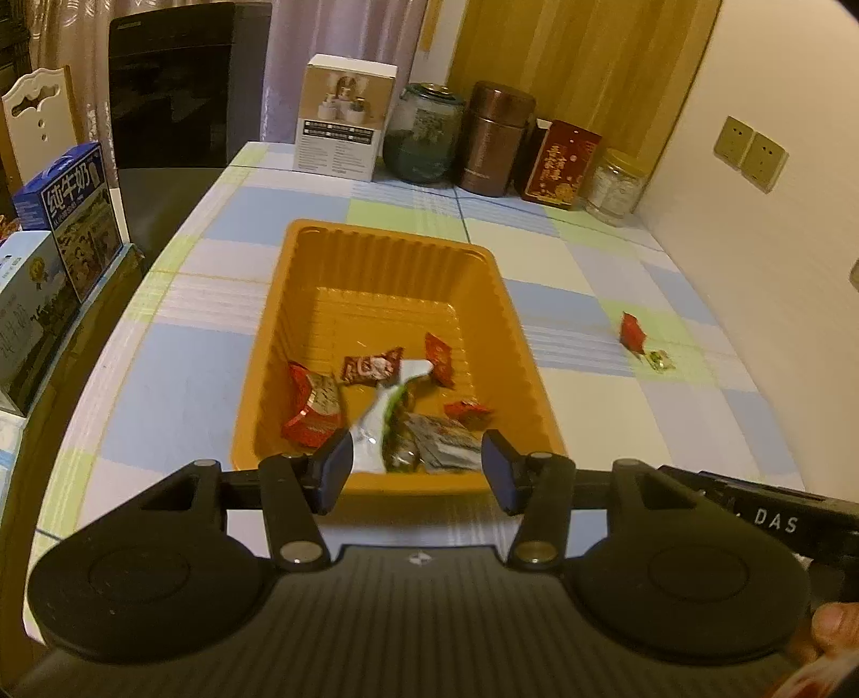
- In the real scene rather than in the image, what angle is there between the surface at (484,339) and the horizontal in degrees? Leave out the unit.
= 74
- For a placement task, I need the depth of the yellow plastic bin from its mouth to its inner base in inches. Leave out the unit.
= 2.5
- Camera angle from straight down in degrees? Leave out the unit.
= 45
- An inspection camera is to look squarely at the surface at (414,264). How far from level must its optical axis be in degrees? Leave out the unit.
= 15
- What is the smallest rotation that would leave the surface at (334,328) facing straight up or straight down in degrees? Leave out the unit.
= 3
